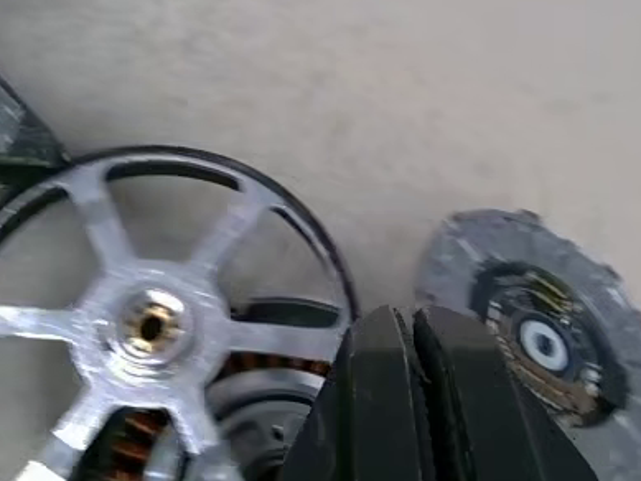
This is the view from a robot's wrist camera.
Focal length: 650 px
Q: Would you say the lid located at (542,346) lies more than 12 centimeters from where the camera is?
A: Yes.
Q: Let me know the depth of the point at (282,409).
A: Around 11.5 centimeters.
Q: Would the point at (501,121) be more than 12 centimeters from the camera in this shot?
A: Yes.
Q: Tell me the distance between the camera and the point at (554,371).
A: Around 16.1 centimeters.
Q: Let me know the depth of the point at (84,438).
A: Around 10.5 centimeters.
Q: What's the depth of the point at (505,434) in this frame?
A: Around 6.5 centimeters.
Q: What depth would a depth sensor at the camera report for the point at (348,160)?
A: Around 19.1 centimeters.
